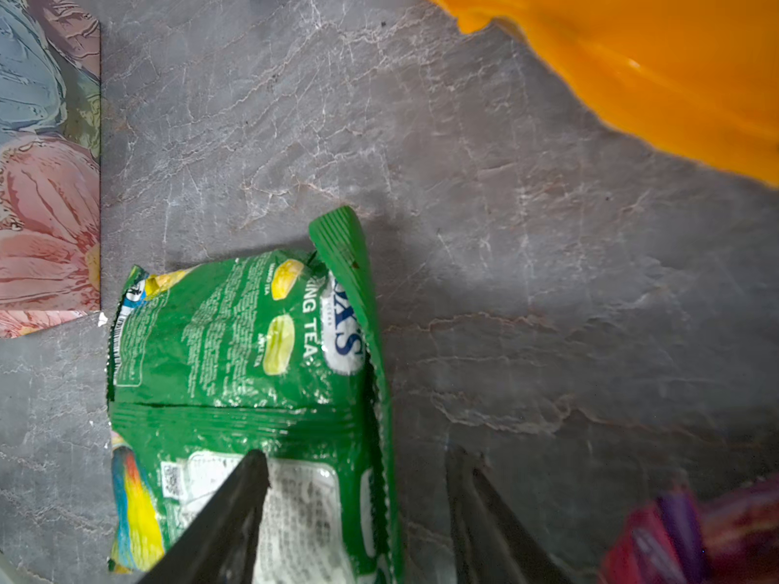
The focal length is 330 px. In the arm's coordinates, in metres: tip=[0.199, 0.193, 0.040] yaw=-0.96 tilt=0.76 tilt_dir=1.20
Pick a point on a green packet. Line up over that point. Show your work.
Green packet: pixel (245, 361)
Going straight down, the gripper lands at: (349, 468)
Error right in the image ≈ -0.035 m
Error up in the image ≈ 0.027 m
Image right, in the arm's axes = (cos(yaw), sin(yaw)) = (cos(-0.96), sin(-0.96)) = (0.574, -0.819)
Image up, in the arm's axes = (-sin(yaw), cos(yaw)) = (0.819, 0.574)
Move = error right × image right + error up × image up = -0.035 × (0.574, -0.819) + 0.027 × (0.819, 0.574) = (0.002, 0.044) m
Goal = tip + move = (0.199, 0.193) + (0.002, 0.044) = (0.201, 0.237) m
Length of the move = √(0.002² + 0.044²) = 0.044 m
Lined up before the move (within 0.02 m)? 0.044 ≥ 0.02, so no
